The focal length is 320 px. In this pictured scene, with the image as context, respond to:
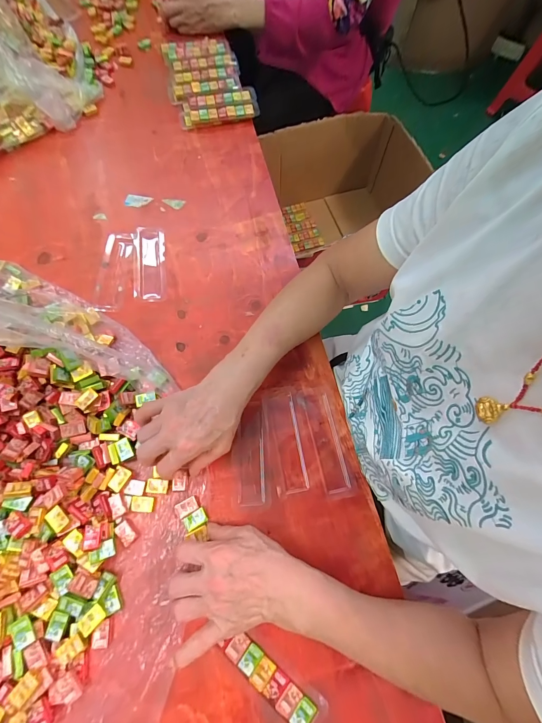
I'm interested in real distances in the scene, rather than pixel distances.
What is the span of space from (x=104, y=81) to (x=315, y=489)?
843 millimetres

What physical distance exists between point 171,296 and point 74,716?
1.575 ft

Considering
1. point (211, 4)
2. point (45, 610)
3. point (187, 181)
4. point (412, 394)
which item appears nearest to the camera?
point (412, 394)

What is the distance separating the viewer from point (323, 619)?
29.0 centimetres

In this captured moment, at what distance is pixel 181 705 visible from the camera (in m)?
0.325

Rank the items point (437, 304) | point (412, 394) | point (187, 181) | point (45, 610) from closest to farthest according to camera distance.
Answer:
point (437, 304) < point (412, 394) < point (45, 610) < point (187, 181)

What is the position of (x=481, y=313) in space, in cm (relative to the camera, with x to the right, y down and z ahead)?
(15.1, -3.5, 23.1)

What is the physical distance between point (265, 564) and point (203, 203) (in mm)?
532

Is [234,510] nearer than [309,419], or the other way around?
[234,510]

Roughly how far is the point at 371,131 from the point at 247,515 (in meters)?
1.104

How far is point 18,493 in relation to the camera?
36.0cm

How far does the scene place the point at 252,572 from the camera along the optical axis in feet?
1.012

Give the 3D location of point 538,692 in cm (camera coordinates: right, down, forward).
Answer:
(17.8, 22.0, 21.4)

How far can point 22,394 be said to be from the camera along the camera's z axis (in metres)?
0.406

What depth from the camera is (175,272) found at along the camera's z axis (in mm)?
502

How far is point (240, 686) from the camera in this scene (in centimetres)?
33.0

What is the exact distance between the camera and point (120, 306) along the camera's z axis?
0.476 metres

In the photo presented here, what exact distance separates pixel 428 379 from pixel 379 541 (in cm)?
22.1

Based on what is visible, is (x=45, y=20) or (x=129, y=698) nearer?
(x=129, y=698)

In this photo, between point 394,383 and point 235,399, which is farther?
point 235,399

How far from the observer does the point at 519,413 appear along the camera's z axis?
0.678 feet

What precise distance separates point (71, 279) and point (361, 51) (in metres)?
0.967

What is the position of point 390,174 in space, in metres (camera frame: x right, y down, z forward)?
(0.397, -0.623, 1.075)
